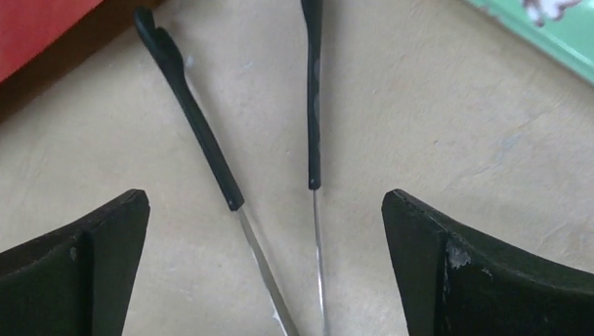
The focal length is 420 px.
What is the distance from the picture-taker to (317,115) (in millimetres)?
245

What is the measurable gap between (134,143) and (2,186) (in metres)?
0.11

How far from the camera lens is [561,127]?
22.9 cm

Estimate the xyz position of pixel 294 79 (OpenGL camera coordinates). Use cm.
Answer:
(-0.2, 5.2, -24.6)

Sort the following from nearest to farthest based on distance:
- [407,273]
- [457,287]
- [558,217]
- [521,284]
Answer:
[521,284], [457,287], [407,273], [558,217]

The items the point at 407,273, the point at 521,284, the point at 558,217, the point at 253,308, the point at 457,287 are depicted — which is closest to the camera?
the point at 521,284

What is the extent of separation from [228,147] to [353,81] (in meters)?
0.08

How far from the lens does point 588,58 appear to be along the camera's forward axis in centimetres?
22.1

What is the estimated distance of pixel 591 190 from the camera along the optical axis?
23.0 centimetres

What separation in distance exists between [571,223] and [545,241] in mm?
16

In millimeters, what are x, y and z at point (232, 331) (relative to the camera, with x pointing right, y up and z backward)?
(-41, -102, -265)

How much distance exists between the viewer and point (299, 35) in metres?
0.24

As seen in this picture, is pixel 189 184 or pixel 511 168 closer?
pixel 511 168

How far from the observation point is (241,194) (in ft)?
0.84

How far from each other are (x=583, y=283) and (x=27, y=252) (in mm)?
106

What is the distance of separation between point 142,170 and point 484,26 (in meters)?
0.22

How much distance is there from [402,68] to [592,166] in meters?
0.11

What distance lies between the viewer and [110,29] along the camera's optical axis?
25.8 cm

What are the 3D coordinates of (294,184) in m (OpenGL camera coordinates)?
(-0.002, -0.009, -0.251)

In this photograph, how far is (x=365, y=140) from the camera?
24.4 cm

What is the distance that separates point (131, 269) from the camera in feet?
0.43

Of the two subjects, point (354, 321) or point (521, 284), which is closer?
point (521, 284)

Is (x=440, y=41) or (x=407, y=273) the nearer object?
(x=407, y=273)
